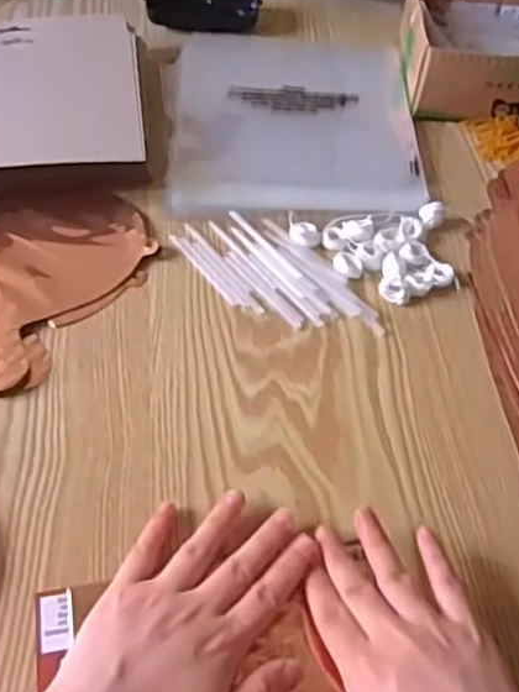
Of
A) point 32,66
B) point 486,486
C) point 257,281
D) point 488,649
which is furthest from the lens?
point 32,66

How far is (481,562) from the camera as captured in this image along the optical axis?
459 mm

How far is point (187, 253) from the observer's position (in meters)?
0.565

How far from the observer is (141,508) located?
0.461m

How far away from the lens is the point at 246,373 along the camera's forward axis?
1.692ft

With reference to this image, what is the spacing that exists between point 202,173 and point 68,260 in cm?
13.2

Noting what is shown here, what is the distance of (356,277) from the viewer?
22.08 inches

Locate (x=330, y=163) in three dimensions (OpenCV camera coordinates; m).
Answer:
(0.059, -0.155, 0.634)

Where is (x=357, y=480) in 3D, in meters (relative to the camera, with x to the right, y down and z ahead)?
(0.059, 0.080, 0.480)

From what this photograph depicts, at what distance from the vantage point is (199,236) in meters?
0.576

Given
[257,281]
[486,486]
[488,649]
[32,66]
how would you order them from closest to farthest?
[488,649] < [486,486] < [257,281] < [32,66]

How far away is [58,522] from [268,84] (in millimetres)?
425

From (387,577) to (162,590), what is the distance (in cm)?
11.9

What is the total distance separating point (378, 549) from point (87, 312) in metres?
0.251

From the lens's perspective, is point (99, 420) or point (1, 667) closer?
point (1, 667)

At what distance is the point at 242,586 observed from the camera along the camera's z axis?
0.422 metres

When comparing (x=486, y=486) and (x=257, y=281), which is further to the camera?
(x=257, y=281)

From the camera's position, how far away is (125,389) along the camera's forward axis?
0.503 metres

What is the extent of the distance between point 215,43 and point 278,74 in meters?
0.076

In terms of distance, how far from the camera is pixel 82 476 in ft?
1.542

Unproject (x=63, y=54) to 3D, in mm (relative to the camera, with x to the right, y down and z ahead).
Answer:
(-172, -255, 641)

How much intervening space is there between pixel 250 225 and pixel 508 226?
202mm
